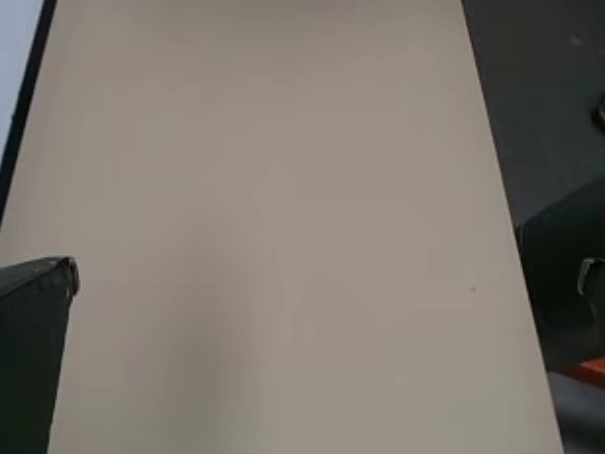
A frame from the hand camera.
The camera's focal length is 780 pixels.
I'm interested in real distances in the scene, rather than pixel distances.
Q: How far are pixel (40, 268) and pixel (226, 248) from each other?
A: 0.142 metres
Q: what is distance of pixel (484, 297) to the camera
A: 0.254 metres
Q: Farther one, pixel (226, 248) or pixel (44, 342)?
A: pixel (226, 248)
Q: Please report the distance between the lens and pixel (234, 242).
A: 0.237 metres
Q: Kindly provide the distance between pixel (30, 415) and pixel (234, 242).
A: 0.154 metres
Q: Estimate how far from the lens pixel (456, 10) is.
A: 0.323 metres
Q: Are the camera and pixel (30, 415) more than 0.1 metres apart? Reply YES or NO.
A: NO
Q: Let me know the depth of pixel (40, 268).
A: 0.094 metres
